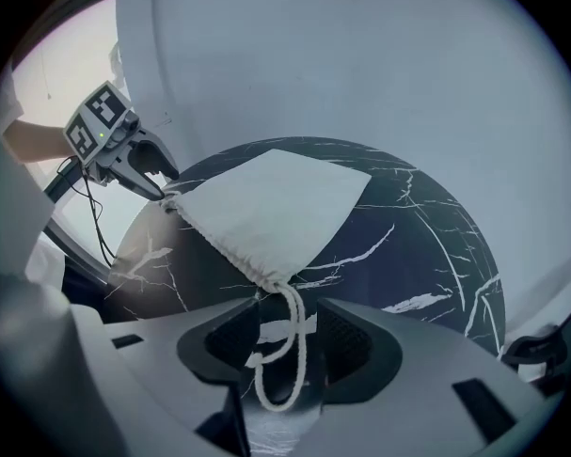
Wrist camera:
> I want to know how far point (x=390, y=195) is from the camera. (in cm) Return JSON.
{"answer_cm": 23.8}
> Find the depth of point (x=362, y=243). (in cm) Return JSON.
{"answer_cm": 16.9}
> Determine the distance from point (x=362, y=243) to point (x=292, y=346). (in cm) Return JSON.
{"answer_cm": 14.3}
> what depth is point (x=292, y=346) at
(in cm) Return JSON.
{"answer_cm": 10.1}
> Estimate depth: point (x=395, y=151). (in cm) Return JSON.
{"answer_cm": 58.7}
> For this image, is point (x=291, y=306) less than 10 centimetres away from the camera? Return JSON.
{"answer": false}
